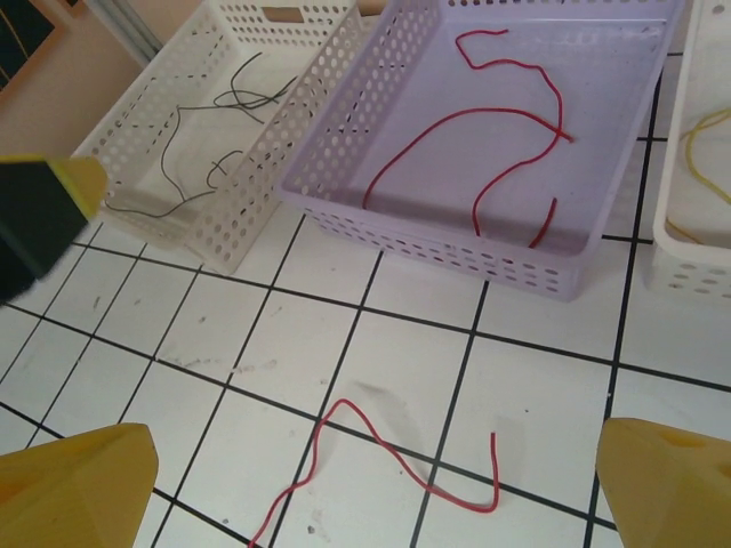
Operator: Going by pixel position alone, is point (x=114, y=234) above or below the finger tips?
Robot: In the photo, point (x=114, y=234) is above the finger tips.
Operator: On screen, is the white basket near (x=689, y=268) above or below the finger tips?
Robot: In the picture, the white basket near (x=689, y=268) is above the finger tips.
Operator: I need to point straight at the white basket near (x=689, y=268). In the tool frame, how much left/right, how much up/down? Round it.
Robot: Go 19 cm right and 4 cm down.
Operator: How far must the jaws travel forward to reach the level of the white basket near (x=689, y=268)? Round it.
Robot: I'd say 18 cm.
